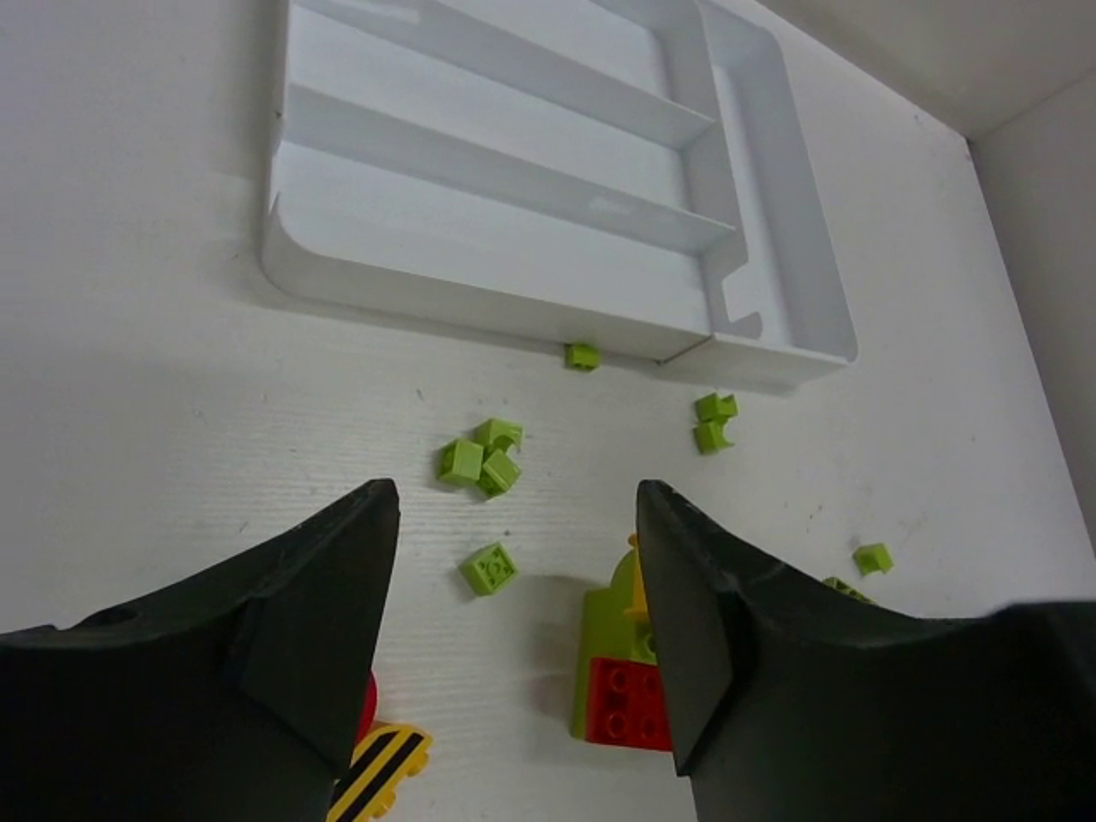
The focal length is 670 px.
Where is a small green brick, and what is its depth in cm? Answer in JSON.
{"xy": [488, 569], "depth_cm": 27.5}
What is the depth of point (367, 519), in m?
0.123
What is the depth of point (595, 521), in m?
0.328
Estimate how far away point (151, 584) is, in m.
0.223
